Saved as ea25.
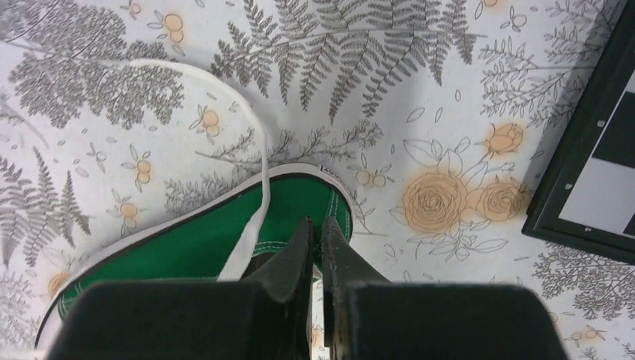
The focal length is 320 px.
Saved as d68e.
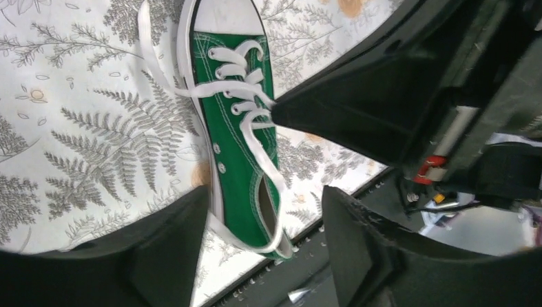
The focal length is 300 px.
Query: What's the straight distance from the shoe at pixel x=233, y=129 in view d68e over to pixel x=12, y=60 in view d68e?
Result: approx. 17.3 cm
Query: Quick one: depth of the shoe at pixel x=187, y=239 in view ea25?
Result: approx. 19.8 cm
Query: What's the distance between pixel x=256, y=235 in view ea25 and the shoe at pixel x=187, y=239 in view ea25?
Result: approx. 5.0 cm
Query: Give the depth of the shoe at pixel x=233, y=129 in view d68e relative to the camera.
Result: approx. 25.5 cm
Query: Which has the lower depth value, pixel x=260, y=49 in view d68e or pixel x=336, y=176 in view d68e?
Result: pixel x=260, y=49 in view d68e
